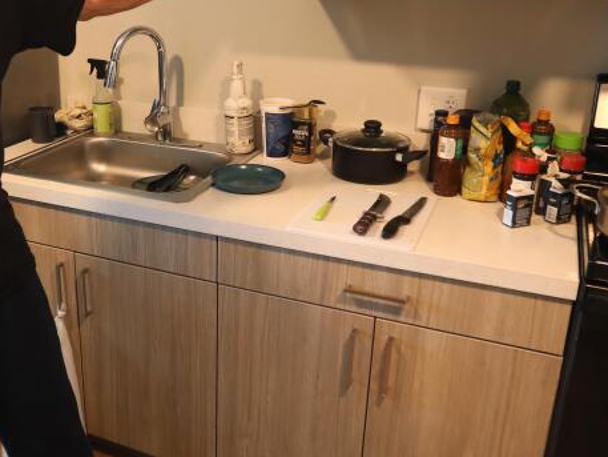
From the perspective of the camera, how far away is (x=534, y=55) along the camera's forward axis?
171 centimetres

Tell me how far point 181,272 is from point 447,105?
764 millimetres

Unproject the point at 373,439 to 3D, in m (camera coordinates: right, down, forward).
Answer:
(0.13, 0.44, 1.58)

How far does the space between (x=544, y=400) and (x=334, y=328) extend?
1.31ft

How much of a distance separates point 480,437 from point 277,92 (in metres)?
0.99

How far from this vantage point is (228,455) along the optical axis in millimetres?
1750

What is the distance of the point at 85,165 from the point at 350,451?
1.08 meters

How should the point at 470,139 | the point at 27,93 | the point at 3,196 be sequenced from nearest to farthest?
1. the point at 3,196
2. the point at 470,139
3. the point at 27,93

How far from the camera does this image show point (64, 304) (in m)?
1.74

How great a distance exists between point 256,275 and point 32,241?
603 mm

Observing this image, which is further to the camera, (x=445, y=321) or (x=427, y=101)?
(x=427, y=101)

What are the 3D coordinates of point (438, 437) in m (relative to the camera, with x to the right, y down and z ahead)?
(0.25, 0.41, 1.52)

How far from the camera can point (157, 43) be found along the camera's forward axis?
186 cm

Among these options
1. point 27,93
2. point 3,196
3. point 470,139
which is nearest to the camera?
point 3,196

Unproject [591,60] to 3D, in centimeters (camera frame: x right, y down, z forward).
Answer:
(62, -38, 168)

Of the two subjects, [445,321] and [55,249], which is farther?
[55,249]

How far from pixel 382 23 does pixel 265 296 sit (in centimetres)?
75

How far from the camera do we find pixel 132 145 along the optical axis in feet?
6.65

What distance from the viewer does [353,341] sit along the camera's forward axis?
1504 mm

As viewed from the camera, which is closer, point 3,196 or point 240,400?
point 3,196

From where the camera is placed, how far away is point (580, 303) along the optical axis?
131 centimetres

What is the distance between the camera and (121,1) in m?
1.36

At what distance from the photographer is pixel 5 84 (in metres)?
1.87
